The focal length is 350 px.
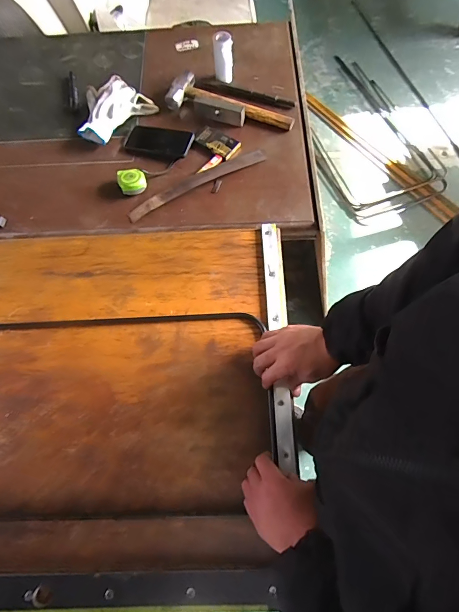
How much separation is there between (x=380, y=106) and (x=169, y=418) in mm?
1968

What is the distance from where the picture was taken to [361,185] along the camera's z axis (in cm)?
165.9

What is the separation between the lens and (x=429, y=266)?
382 mm

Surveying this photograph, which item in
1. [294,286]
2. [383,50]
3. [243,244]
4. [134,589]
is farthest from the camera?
[383,50]

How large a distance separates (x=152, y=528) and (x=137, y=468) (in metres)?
0.091

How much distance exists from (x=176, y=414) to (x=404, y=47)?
2.385 meters

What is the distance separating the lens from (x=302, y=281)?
1491 millimetres

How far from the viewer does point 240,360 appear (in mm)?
630

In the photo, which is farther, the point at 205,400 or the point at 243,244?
the point at 243,244

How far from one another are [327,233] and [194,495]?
1289 millimetres

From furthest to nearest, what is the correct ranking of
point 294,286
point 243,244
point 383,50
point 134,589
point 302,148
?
point 383,50 > point 294,286 > point 302,148 > point 243,244 > point 134,589

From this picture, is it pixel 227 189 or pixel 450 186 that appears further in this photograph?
pixel 450 186

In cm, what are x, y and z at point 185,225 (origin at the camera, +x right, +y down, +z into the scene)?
(-9.4, -17.0, 74.0)

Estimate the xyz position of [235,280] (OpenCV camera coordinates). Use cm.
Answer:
(1.2, -5.0, 68.8)

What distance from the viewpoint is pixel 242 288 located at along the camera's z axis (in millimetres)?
682

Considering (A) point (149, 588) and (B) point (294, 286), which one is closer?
(A) point (149, 588)

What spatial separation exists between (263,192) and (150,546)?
27.15 inches

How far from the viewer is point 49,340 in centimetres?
66.4

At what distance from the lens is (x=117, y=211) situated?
756 millimetres

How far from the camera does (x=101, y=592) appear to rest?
50.9 cm

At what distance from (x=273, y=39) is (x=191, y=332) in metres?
0.841

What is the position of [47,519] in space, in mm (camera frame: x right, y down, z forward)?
(-290, 340, 554)

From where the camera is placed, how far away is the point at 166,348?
65.4cm
